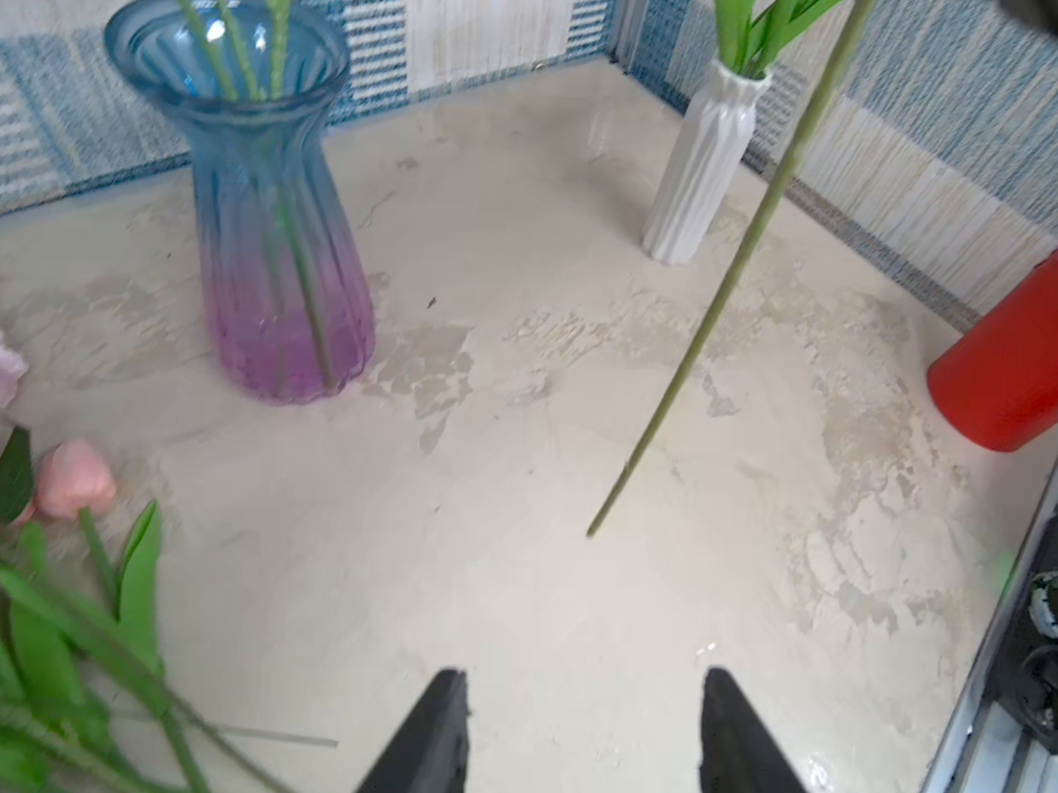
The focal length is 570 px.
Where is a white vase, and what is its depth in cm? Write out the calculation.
Location: (720, 120)
Opposite edges: (668, 263), (737, 75)
Size in the image = sqrt((737 - 668)^2 + (263 - 75)^2) = 200 px
Real size: about 17.5 cm
Distance from the camera = focal length * real size / size in the image = 570 * 17.5 / 200 = 49.9 cm
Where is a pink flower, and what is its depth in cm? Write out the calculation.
Location: (77, 480)
Opposite edges: (65, 442), (79, 509)
Size in the image = sqrt((79 - 65)^2 + (509 - 442)^2) = 68 px
Real size: about 3.9 cm
Distance from the camera = focal length * real size / size in the image = 570 * 3.9 / 68 = 32.7 cm
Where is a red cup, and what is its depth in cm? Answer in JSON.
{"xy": [1045, 352], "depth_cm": 47.2}
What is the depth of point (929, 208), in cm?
67.2
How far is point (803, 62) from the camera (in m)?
0.698
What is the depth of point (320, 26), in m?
0.283
